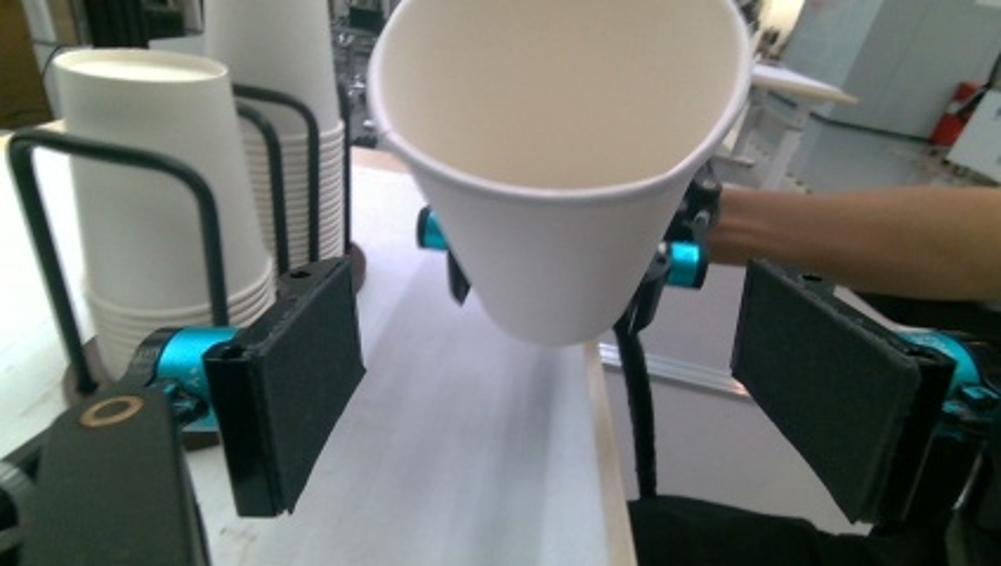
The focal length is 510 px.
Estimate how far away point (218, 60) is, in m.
0.255
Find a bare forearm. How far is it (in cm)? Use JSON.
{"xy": [905, 241], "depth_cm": 32.7}
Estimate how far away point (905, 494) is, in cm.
6.9
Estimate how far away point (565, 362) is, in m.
0.321
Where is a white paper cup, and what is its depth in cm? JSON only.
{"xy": [558, 102], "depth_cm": 13.0}
